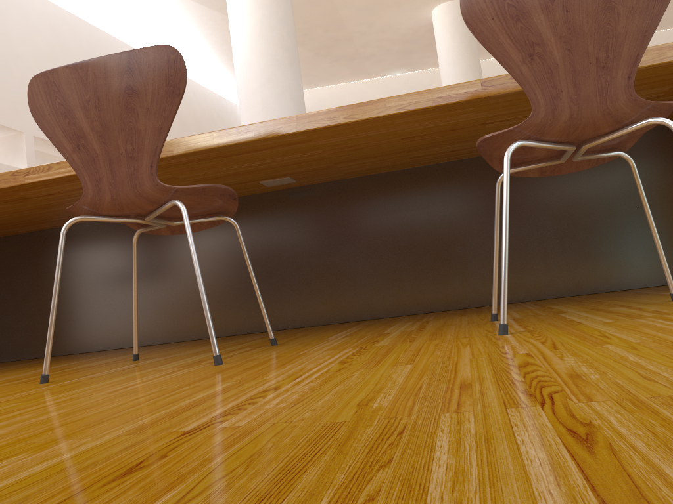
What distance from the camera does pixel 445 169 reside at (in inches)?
86.8

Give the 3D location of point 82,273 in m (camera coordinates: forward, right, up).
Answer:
(2.52, -1.10, -0.09)

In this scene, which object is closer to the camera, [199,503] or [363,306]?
[199,503]

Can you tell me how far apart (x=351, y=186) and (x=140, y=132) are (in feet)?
3.69

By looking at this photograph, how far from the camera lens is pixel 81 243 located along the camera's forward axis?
2523 millimetres

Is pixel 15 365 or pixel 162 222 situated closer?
pixel 162 222

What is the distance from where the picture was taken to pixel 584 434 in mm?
377

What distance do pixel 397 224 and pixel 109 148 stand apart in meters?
1.21

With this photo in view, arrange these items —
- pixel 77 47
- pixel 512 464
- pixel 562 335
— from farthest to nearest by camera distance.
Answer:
pixel 77 47 → pixel 562 335 → pixel 512 464

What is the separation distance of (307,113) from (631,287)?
1.31m

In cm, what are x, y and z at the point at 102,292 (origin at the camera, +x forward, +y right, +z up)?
(249, -100, -17)

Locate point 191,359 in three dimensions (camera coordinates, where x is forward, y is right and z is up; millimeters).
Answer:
(1397, -347, -259)

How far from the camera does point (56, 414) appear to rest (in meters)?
0.77

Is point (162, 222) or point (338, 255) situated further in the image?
point (338, 255)

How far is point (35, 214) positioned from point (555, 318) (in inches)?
74.7

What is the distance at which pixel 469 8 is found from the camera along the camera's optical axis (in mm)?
1118

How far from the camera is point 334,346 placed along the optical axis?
1260 mm

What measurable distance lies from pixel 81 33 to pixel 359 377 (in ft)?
16.1

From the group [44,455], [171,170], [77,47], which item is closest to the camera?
[44,455]

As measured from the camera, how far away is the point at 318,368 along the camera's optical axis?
0.91 meters

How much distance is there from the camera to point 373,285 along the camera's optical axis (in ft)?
7.36

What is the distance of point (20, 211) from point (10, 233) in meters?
0.51

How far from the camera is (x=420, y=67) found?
7731 mm
